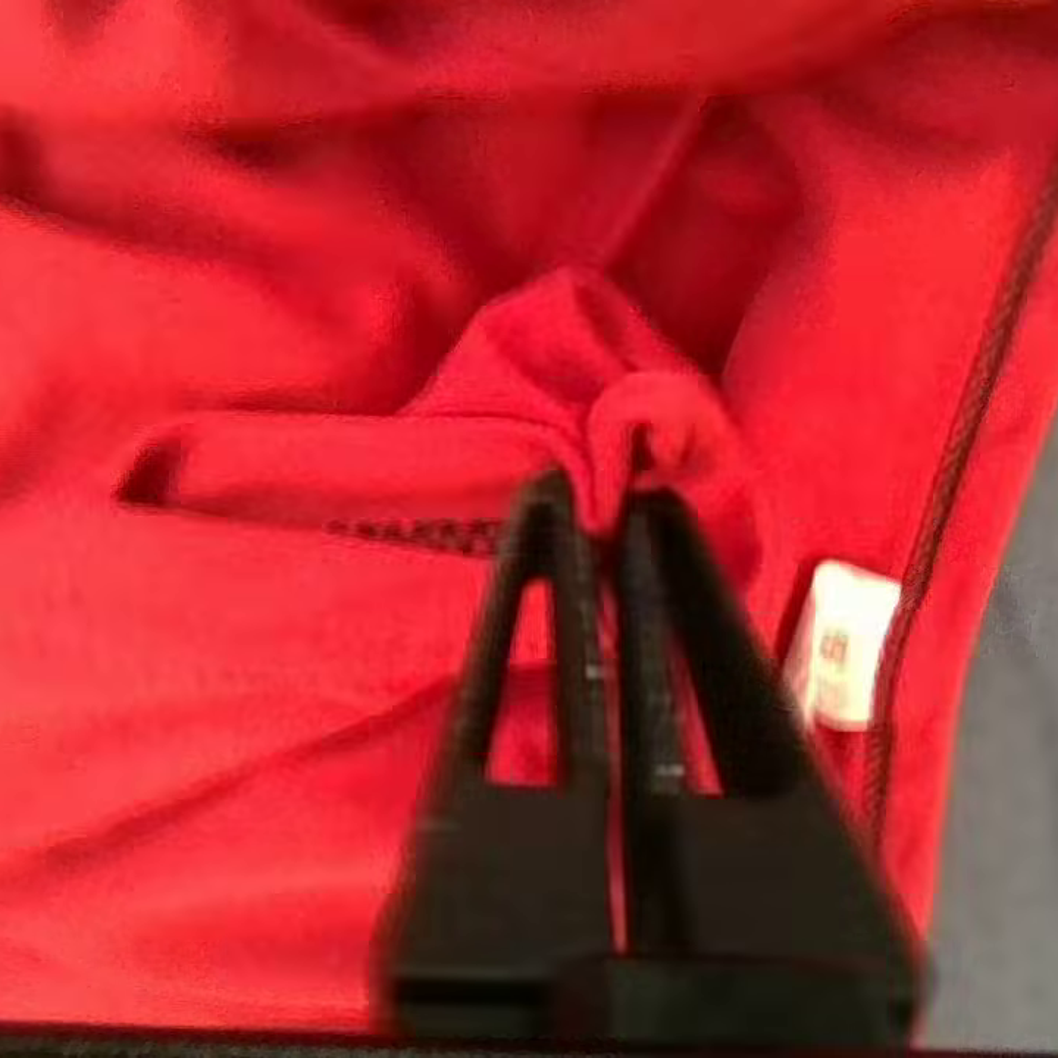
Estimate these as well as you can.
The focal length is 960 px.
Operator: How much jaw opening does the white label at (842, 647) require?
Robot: 1.4 cm
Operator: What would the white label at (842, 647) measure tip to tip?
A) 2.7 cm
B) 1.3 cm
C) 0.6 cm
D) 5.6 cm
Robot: A) 2.7 cm
